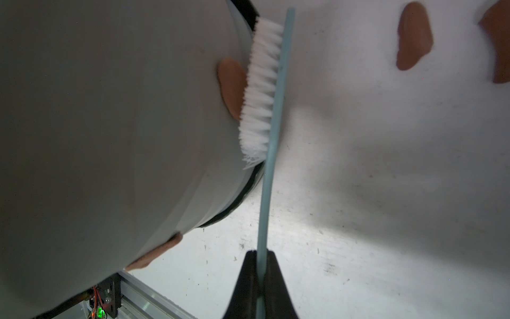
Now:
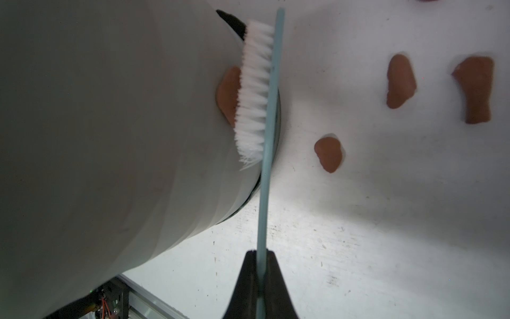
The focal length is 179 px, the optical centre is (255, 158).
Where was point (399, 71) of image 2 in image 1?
[413, 24]
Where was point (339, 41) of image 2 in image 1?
out of view
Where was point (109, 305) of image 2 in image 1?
[101, 294]
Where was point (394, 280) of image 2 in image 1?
[399, 267]
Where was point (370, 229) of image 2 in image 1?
[373, 212]
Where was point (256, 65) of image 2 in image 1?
moved
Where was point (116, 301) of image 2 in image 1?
[108, 290]
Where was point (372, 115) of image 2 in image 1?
[378, 80]
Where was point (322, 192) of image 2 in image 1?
[319, 172]
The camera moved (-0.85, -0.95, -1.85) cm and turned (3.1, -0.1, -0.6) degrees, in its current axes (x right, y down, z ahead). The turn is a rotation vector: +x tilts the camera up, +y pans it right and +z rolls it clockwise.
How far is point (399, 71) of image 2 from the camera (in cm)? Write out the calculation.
Match in image 1: (413, 24)
Lens distortion: small, but non-square pixels can throw off triangulation
Estimated depth ≈ 12.9 cm
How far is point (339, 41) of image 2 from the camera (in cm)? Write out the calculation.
Match in image 1: out of view, so can't triangulate
Estimated depth ≈ 14.9 cm
